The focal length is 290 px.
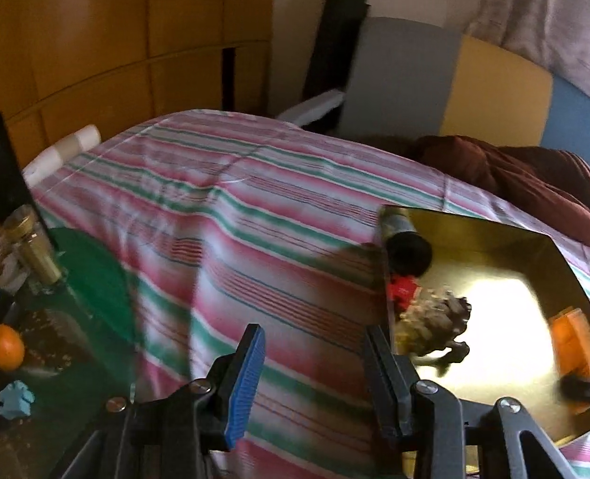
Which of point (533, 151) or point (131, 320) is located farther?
point (533, 151)

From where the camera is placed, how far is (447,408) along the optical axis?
0.061 m

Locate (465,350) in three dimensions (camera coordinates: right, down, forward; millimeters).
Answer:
(145, 95, 205)

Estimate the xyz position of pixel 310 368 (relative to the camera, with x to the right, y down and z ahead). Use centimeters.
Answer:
(1.2, 10.6, 22.3)

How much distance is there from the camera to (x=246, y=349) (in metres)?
0.094

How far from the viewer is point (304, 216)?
1.245ft

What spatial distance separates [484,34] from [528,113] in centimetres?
39.9

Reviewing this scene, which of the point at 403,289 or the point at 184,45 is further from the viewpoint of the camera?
the point at 184,45

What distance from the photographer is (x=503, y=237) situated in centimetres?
31.6

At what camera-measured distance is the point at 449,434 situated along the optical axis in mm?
51

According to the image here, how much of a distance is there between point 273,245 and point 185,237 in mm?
107

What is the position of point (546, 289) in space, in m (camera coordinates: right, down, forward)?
(0.350, 0.065, 0.288)

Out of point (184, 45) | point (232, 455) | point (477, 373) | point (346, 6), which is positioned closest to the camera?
point (232, 455)

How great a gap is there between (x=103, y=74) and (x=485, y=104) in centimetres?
120.2

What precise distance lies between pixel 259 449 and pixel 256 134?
0.566 meters

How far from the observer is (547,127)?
68.6 centimetres

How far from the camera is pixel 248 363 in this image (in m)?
0.088

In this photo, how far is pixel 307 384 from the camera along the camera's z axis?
0.212m

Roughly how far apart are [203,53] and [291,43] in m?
0.532

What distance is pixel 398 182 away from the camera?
46.0 centimetres

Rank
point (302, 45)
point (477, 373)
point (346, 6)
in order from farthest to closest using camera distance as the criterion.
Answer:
point (302, 45)
point (346, 6)
point (477, 373)

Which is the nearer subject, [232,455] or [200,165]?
[232,455]

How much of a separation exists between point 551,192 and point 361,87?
2.520 ft
